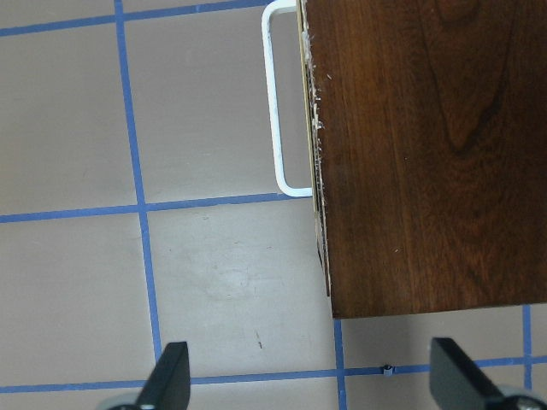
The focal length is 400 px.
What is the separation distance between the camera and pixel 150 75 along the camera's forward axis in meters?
0.501

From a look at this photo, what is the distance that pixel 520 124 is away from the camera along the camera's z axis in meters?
0.278

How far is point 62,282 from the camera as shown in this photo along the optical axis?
1.749ft

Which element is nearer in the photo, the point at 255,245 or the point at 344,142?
the point at 344,142

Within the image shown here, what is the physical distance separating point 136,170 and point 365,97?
0.337 metres

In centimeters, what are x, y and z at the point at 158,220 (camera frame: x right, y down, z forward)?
(-15.3, 1.9, 51.8)

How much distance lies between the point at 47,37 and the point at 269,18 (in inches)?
13.18

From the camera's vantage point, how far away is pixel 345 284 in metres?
0.295

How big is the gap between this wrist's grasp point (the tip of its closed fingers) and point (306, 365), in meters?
0.397

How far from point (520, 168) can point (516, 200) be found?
0.074 feet

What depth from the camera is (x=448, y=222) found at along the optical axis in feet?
0.945

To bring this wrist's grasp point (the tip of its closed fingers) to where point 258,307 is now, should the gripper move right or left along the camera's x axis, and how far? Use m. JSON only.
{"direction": "left", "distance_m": 0.035}

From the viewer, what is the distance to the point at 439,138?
0.928 feet

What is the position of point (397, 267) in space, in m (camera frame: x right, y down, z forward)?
(0.090, 0.045, 0.293)

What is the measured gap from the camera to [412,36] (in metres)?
0.277

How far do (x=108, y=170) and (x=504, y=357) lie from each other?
56.7cm

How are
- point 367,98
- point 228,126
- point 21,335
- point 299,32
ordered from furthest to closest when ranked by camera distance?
point 21,335 > point 228,126 > point 299,32 > point 367,98

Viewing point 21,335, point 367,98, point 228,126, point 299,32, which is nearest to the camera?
point 367,98

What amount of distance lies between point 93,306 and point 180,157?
235 mm

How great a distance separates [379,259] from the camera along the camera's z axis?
0.961 ft

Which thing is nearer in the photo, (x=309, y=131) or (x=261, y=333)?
(x=309, y=131)

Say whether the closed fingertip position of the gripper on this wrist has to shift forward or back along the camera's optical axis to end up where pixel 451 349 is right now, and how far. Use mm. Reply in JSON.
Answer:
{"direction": "back", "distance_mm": 28}

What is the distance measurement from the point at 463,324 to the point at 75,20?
62.8 centimetres

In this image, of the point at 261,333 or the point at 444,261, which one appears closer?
the point at 444,261

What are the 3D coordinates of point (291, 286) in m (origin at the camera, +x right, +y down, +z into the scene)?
(0.021, 0.104, 0.517)

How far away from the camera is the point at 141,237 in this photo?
0.521 metres

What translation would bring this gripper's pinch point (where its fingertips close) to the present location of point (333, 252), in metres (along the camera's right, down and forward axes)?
(0.031, -0.023, 0.133)
